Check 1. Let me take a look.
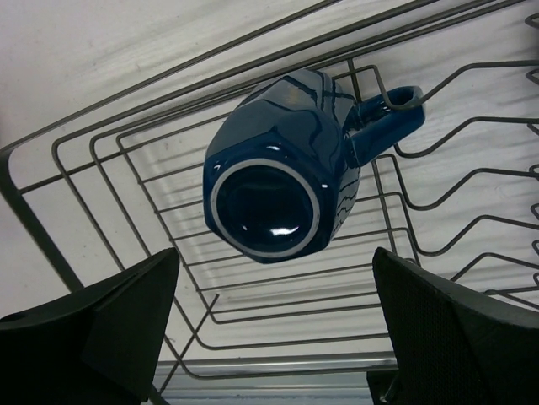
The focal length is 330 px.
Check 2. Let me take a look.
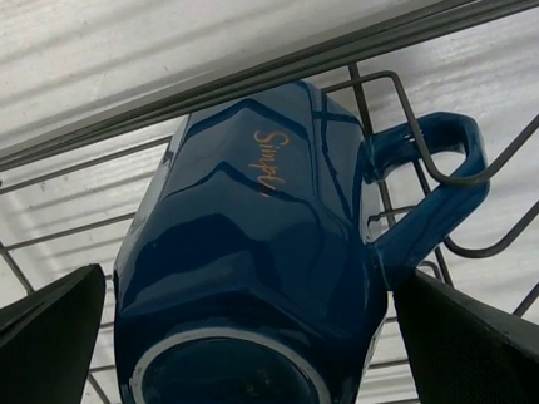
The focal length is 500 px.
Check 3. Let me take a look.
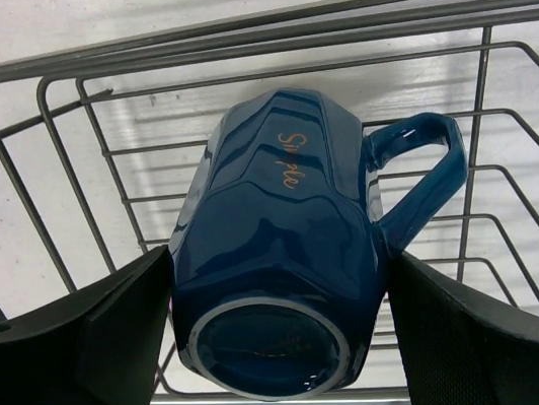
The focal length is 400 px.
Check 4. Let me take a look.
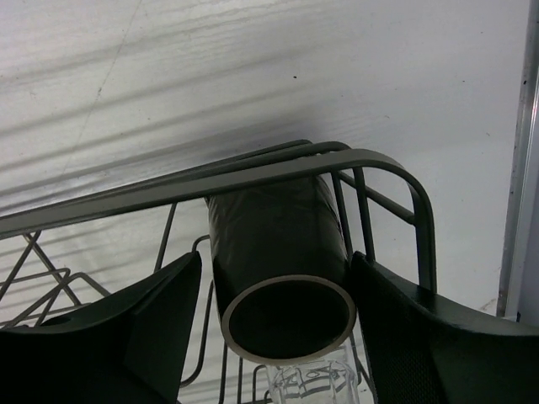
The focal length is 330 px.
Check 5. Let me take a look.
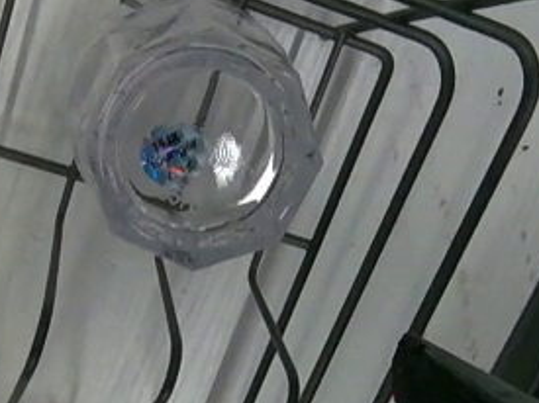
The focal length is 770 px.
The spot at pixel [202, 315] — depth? About 26.0 centimetres from the camera.
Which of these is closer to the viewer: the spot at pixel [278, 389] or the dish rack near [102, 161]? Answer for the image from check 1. The dish rack near [102, 161] is in front.
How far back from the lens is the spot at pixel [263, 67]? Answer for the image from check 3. It's roughly 20.4 centimetres from the lens.
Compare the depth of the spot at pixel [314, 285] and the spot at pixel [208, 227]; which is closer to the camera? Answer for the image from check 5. Going with the spot at pixel [208, 227].
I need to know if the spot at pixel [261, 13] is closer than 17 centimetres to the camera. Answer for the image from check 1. no
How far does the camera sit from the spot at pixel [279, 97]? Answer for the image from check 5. Looks like 15.1 centimetres.
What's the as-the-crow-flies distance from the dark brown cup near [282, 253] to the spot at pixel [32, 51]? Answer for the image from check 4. They're about 16.4 centimetres apart.
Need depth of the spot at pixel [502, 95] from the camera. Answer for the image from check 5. Looks like 25.8 centimetres.
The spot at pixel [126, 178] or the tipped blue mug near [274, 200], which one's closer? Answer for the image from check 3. Going with the tipped blue mug near [274, 200].
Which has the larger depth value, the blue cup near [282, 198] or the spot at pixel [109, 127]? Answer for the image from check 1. The spot at pixel [109, 127] is more distant.
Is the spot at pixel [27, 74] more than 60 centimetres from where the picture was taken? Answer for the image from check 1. no
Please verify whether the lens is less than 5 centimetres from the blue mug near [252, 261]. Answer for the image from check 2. no
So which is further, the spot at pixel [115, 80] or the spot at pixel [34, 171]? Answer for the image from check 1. That would be the spot at pixel [34, 171].
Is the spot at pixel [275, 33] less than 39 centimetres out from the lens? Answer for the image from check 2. yes
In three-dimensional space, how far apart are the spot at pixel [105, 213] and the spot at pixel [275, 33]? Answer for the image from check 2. It's about 12.5 centimetres.
